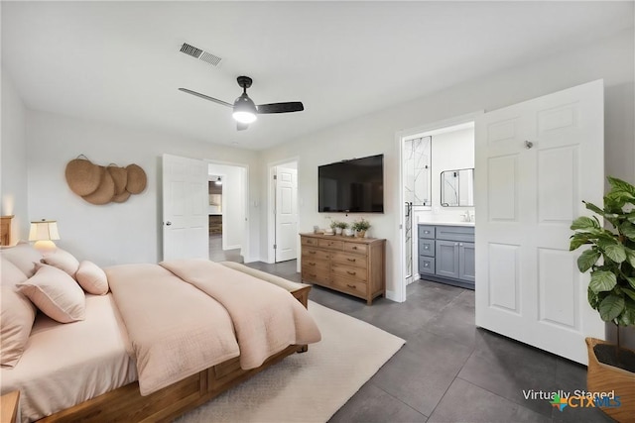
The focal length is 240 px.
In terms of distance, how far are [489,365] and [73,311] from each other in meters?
2.85

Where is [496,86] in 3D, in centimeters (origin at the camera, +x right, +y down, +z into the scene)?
(176, -123, 241)

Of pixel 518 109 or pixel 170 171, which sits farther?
pixel 170 171

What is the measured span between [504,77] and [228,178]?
6847 mm

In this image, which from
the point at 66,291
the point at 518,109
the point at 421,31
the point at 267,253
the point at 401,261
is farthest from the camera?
the point at 267,253

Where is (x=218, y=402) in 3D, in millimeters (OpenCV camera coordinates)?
(-629, 1219, 1560)

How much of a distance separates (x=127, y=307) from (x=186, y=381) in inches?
23.0

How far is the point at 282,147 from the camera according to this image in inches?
195

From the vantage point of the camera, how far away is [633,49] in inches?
71.9

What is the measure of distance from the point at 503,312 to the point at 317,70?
9.40 ft

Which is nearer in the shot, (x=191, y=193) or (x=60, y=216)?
(x=60, y=216)

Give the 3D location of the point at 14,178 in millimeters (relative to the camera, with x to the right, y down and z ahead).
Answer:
(-3287, -355, 2656)

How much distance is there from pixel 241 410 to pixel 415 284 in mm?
3096

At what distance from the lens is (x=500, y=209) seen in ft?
7.52

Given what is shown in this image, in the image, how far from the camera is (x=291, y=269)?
15.6 feet

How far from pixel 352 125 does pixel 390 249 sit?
1.89 metres

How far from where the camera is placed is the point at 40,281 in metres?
1.37

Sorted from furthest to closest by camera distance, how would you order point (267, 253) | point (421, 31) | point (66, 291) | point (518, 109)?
point (267, 253)
point (518, 109)
point (421, 31)
point (66, 291)

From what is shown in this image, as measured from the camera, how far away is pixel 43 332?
1.28 metres

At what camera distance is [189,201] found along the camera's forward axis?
4379mm

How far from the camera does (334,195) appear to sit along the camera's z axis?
385 cm

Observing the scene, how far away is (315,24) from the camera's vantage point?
1.76 m

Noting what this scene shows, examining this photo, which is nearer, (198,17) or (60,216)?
(198,17)
